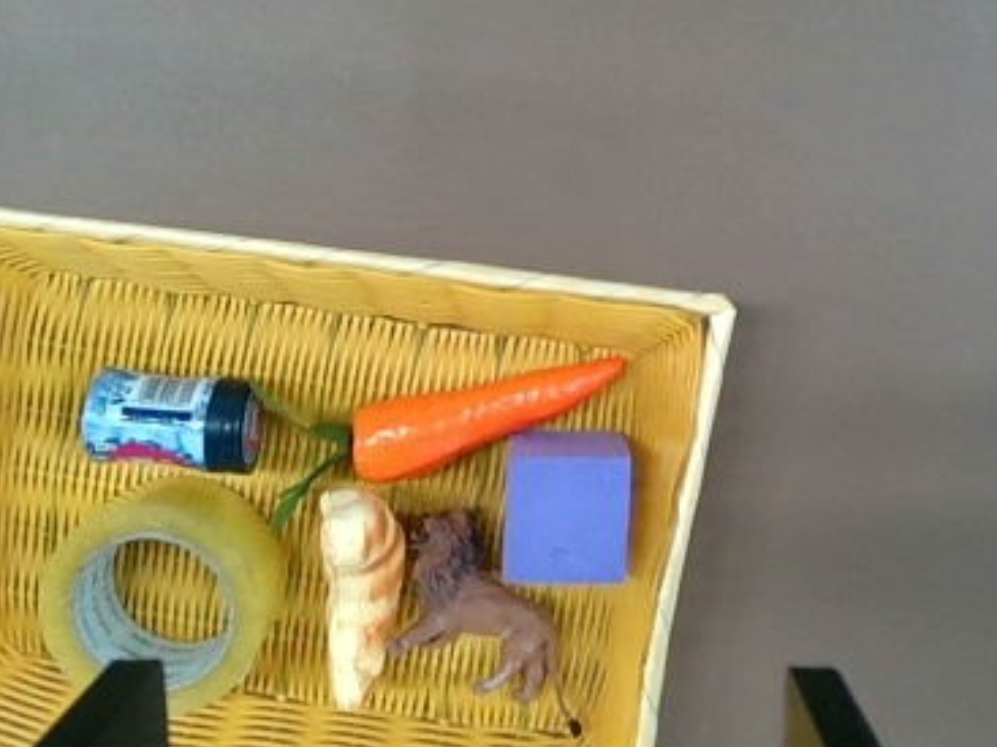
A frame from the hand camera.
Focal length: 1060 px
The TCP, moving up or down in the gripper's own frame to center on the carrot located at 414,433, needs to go 1.7 inches down.
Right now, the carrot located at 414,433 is 14.5 inches from the gripper tips.
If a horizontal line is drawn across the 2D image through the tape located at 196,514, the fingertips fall below it.
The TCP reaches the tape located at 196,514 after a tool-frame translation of 6.4 inches left, 3.3 inches down and 13.8 inches forward.
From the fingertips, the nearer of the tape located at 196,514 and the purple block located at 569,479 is the purple block.
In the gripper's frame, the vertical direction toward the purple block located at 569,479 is down.
